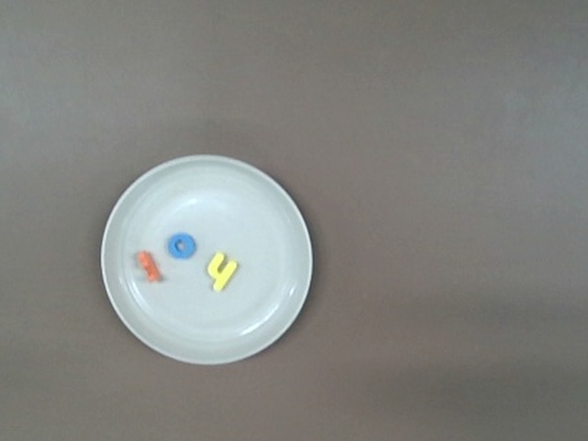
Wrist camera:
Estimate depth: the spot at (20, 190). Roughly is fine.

Approx. 536 millimeters

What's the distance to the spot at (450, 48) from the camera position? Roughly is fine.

Approx. 538 millimeters

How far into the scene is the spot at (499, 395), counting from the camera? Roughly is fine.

Approx. 564 millimeters

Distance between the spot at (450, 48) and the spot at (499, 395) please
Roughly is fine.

Approx. 346 millimeters

